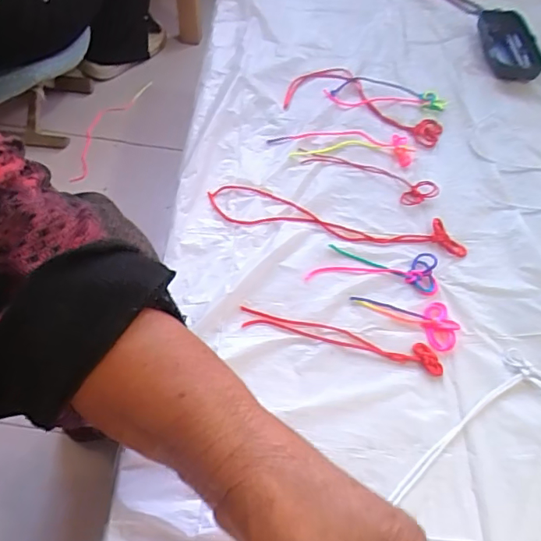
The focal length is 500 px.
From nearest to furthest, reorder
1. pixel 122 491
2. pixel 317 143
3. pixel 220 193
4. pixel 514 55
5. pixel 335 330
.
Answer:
pixel 122 491
pixel 335 330
pixel 220 193
pixel 317 143
pixel 514 55

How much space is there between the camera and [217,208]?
17.20 inches

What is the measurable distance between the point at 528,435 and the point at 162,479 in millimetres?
242

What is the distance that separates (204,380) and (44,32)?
0.871 meters

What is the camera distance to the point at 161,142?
42.80 inches

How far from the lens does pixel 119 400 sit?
0.724 ft

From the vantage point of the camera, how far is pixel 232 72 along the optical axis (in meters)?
0.539

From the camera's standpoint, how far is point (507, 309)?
389 mm

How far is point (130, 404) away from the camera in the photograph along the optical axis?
0.719 ft

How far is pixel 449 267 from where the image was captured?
1.346 feet

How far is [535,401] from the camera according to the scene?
34.8 cm

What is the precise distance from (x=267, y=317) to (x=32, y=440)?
0.530 metres

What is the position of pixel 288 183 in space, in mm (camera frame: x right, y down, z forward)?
(17, -80, 456)

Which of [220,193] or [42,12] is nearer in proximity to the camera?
[220,193]

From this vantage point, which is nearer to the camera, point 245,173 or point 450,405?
point 450,405

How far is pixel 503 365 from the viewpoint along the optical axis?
1.191 feet

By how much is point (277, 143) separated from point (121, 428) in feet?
1.096

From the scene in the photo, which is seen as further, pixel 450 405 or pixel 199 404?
pixel 450 405

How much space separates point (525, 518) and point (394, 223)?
240 mm

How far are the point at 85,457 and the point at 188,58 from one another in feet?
3.273

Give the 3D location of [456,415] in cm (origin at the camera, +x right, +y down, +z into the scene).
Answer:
(12.7, 9.9, 34.1)

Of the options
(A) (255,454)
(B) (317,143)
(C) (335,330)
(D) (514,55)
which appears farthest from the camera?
(D) (514,55)

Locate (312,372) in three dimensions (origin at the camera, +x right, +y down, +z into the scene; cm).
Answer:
(2.9, 7.2, 35.2)
